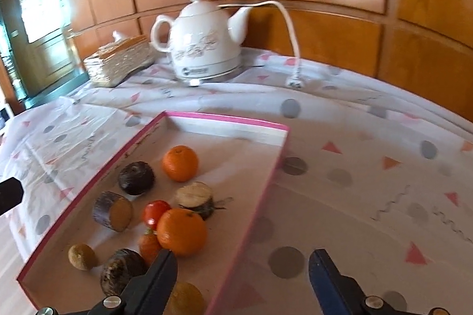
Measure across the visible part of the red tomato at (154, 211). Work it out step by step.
True span ≈ 2.8 cm
Opposite edges: (145, 224), (163, 200)
Span in pixels = sqrt((163 - 145)^2 + (224 - 200)^2) = 30 px
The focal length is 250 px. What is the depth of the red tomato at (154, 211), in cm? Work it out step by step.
Distance = focal length * true span / span in pixels = 250 * 2.8 / 30 = 23.3 cm
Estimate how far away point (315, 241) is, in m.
0.216
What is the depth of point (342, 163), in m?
0.287
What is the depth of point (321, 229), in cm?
22.5
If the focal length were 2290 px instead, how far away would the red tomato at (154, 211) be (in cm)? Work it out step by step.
Distance = focal length * true span / span in pixels = 2290 * 2.8 / 30 = 213.7 cm
